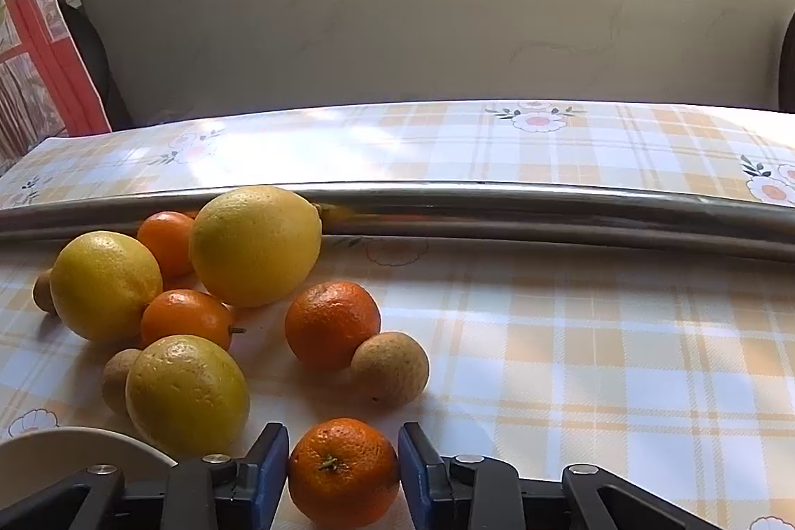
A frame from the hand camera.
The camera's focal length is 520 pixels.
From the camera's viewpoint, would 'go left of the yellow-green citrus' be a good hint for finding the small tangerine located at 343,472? no
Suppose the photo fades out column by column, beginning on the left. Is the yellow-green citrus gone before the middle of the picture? yes
